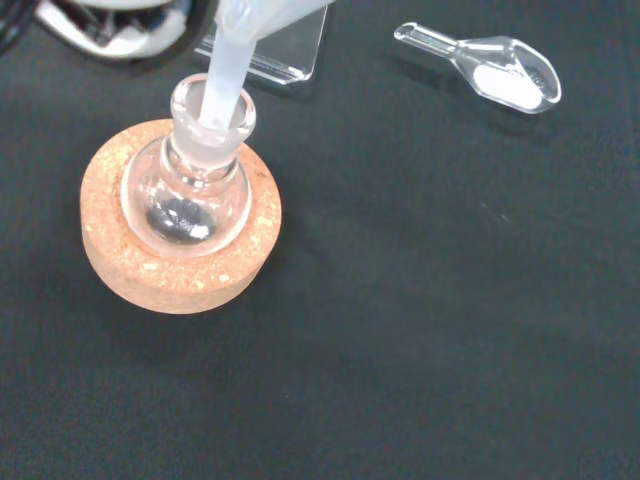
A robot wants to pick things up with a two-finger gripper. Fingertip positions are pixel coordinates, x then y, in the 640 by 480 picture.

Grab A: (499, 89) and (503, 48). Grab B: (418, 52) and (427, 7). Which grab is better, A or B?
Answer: A

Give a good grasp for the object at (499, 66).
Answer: [[464, 93], [506, 34]]

